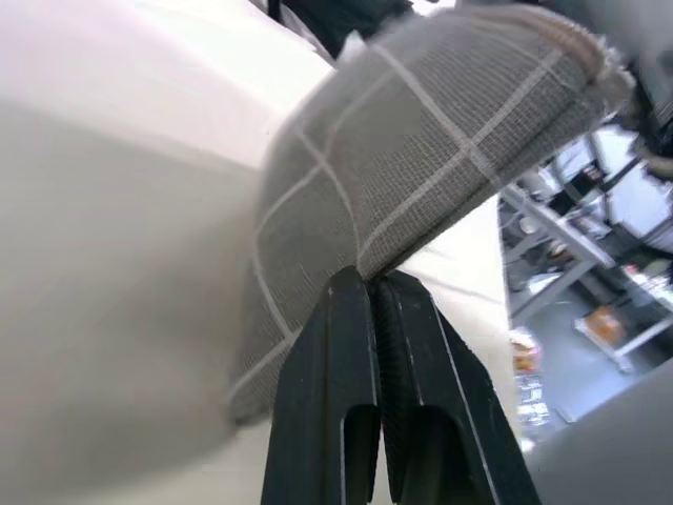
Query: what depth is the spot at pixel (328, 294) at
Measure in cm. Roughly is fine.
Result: Looks like 8cm.
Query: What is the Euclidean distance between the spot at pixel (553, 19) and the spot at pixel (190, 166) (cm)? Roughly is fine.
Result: Estimated: 17cm.
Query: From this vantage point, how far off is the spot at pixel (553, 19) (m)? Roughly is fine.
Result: It's roughly 0.08m from the lens.
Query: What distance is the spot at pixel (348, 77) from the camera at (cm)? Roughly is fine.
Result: 14cm or so.
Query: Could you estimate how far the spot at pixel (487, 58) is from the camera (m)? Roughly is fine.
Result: The depth is 0.09m.
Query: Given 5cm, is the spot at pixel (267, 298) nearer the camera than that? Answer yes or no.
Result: No.
